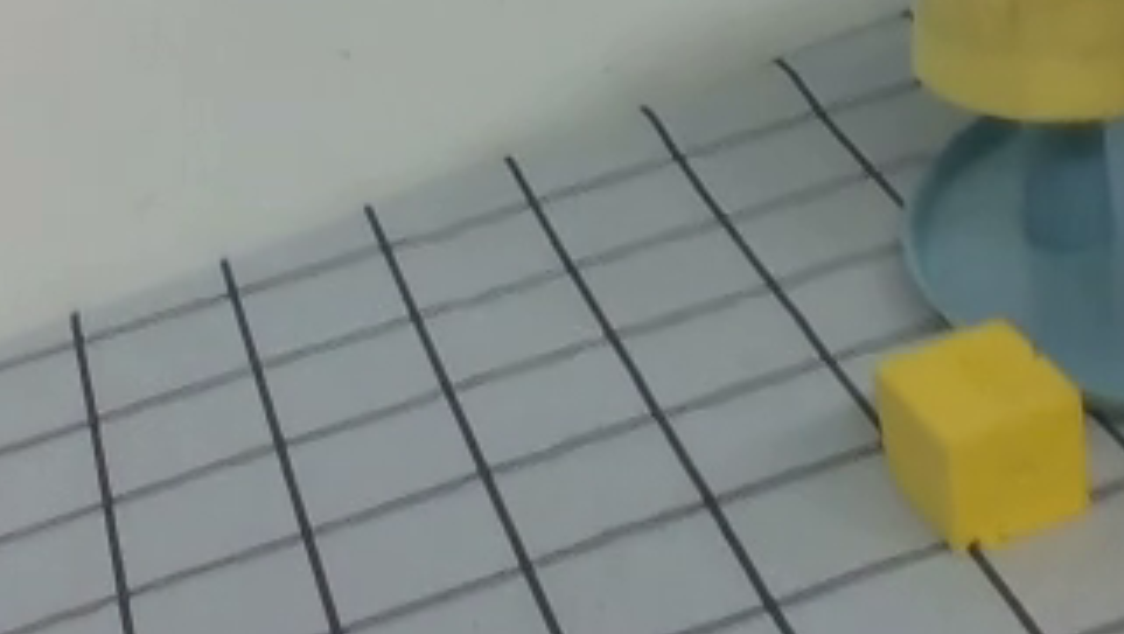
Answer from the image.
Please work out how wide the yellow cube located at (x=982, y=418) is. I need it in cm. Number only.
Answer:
4.7
